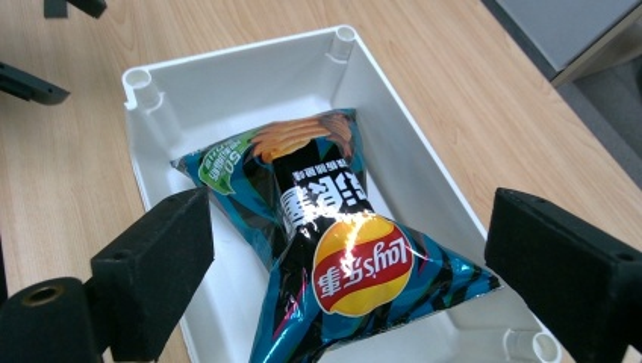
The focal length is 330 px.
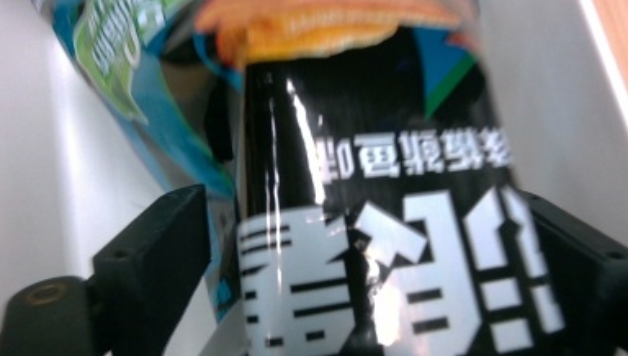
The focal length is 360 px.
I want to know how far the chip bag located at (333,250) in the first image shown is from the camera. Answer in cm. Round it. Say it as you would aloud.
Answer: Seventeen centimetres.
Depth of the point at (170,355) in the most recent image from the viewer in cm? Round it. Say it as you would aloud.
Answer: Thirteen centimetres.
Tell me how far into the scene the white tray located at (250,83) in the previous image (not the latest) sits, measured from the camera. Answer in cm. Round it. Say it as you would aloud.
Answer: Twenty-nine centimetres.
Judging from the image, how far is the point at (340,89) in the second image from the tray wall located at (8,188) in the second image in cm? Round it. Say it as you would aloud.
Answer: Thirteen centimetres.
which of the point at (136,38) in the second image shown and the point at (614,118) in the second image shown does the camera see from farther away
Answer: The point at (614,118) in the second image shown.
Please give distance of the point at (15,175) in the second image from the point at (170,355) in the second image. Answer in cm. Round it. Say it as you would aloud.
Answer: Nine centimetres.
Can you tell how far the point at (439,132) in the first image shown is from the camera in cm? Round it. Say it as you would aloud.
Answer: Thirty-five centimetres.
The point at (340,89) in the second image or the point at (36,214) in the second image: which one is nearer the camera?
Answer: The point at (340,89) in the second image.
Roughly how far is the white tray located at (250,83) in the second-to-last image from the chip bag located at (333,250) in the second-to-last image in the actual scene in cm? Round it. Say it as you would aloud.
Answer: Nineteen centimetres.
